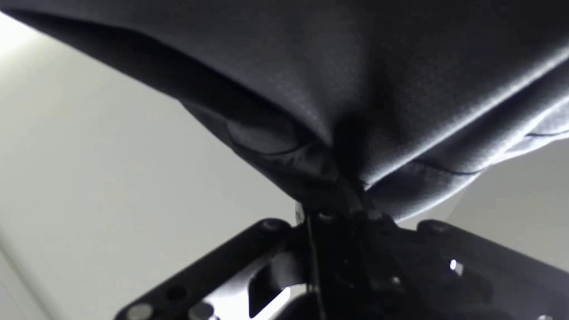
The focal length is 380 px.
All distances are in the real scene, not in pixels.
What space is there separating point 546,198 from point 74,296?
1305 millimetres

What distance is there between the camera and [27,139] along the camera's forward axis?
1497mm

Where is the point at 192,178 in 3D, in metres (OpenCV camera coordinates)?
(-0.350, 0.070, 1.428)

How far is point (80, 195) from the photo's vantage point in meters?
1.358

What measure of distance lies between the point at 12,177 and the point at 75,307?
61.3cm

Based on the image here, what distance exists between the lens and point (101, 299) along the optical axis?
1.150 m

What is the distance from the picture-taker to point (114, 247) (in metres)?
1.249

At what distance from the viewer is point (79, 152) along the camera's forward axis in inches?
58.02

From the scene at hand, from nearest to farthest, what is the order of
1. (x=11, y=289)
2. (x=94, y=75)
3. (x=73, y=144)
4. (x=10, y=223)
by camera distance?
(x=11, y=289) → (x=10, y=223) → (x=73, y=144) → (x=94, y=75)

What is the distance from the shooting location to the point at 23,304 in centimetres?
112.4

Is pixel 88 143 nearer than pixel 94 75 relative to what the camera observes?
Yes

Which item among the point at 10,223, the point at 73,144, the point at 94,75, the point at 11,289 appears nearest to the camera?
the point at 11,289

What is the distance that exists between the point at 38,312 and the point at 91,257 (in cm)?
20.9

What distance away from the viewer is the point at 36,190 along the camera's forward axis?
4.465ft

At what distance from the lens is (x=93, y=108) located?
5.296 feet

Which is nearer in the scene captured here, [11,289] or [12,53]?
[11,289]

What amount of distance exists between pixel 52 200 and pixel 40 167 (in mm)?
173

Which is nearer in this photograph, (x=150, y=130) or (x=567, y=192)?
(x=567, y=192)

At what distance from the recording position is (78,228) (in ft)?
4.210

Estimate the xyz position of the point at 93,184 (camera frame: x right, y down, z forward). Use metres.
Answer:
(-0.720, 0.093, 1.390)

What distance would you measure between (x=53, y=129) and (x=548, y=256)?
5.537 ft

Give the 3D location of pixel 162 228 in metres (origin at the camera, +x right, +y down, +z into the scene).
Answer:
(-0.424, 0.238, 1.300)

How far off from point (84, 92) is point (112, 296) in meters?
0.965
